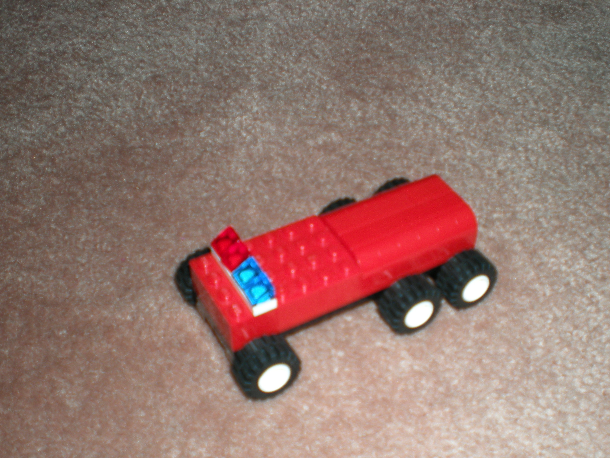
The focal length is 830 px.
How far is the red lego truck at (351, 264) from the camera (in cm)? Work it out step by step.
Endpoints: (210, 328), (471, 208)
Real span ~ 10.1 cm
Span in pixels = sqrt((471 - 210)**2 + (328 - 208)**2) = 287 px
Depth = focal length * real span / span in pixels = 830 * 10.1 / 287 = 29.2 cm
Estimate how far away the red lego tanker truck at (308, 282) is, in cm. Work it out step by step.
Endpoints: (212, 327), (472, 209)
Real span ~ 10.0 cm
Span in pixels = sqrt((472 - 212)**2 + (327 - 209)**2) = 286 px
Depth = focal length * real span / span in pixels = 830 * 10.0 / 286 = 29.0 cm
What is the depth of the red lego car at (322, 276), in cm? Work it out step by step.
Endpoints: (212, 329), (473, 210)
Real span ~ 10.0 cm
Span in pixels = sqrt((473 - 212)**2 + (329 - 210)**2) = 287 px
Depth = focal length * real span / span in pixels = 830 * 10.0 / 287 = 28.9 cm
